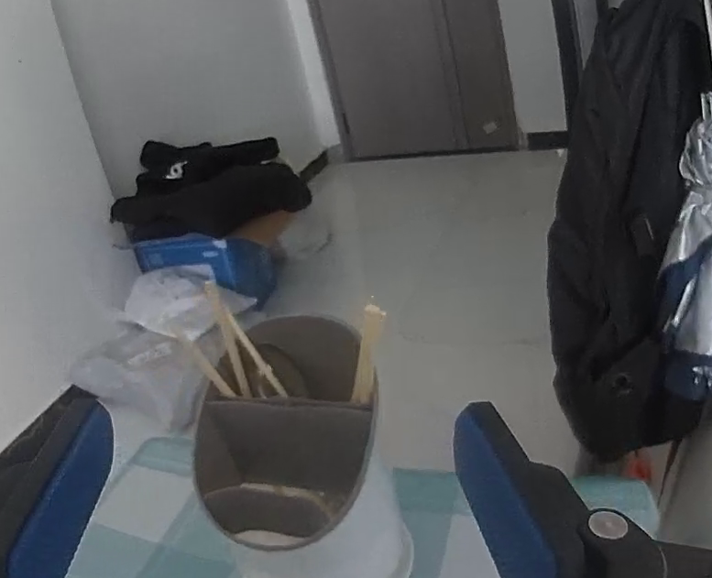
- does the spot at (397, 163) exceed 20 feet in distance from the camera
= no
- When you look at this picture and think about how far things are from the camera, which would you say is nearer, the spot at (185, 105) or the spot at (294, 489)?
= spot at (294, 489)
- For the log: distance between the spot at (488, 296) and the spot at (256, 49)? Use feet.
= 4.5
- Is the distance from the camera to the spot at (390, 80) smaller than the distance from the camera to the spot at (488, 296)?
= no
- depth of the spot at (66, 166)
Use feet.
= 4.0
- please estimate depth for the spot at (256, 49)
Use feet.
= 6.8
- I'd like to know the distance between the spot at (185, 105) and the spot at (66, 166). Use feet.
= 1.9
